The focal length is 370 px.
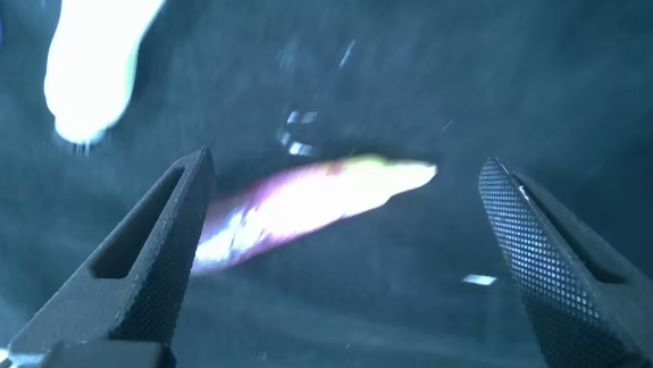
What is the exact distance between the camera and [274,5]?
176 mm

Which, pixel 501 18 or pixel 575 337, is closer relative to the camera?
pixel 575 337

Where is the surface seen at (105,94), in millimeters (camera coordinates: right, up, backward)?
(-120, 48, -196)

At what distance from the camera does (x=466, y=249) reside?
209 millimetres

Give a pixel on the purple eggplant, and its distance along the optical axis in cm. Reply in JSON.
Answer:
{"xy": [298, 202], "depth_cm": 19.0}

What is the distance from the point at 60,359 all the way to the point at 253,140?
0.160m

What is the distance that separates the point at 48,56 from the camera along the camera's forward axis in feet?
0.742

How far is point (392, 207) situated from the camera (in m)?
0.209

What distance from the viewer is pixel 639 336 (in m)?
0.067

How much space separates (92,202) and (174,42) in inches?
5.82

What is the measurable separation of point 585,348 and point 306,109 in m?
0.155

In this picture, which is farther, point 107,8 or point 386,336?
point 386,336

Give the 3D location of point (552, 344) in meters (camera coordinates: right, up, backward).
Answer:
(0.053, -0.038, -0.086)

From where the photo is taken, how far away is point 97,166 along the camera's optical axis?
252mm

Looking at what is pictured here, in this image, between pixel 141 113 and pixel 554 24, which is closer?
pixel 554 24

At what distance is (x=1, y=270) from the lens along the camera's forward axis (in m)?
0.344

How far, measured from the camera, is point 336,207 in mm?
187

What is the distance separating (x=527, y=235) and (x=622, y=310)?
0.096ft
